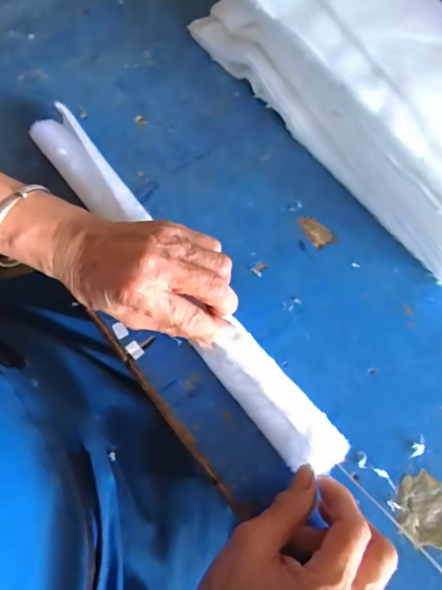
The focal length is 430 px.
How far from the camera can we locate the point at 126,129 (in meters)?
0.382

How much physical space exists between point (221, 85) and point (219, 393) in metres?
0.281

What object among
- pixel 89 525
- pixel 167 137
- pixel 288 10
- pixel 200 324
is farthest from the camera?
pixel 167 137

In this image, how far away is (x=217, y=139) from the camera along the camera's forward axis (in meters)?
0.380

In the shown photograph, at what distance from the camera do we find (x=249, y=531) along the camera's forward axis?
0.758ft

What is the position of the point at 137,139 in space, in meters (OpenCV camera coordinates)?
(-0.073, -0.136, 0.378)

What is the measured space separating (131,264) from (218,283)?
5.2 cm

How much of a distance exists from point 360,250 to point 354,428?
0.444ft

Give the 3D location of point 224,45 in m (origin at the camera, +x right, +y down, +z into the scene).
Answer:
(0.003, -0.229, 0.399)

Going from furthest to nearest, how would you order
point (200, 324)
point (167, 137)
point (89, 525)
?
point (167, 137) > point (89, 525) > point (200, 324)

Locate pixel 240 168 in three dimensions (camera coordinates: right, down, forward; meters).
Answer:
(0.016, -0.108, 0.368)

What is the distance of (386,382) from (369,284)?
0.242ft

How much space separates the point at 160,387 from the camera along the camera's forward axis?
30.1cm

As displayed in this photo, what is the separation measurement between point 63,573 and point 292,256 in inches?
10.23

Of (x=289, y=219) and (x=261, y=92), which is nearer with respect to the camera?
(x=289, y=219)

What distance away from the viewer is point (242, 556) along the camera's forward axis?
0.222 m

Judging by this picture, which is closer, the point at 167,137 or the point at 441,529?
the point at 441,529

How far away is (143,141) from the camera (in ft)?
1.237

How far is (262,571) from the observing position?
0.214m

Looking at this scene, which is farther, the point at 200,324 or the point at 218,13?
the point at 218,13

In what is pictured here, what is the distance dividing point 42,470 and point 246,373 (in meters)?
0.141

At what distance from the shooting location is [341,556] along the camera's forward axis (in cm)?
20.9

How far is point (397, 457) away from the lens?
0.284m
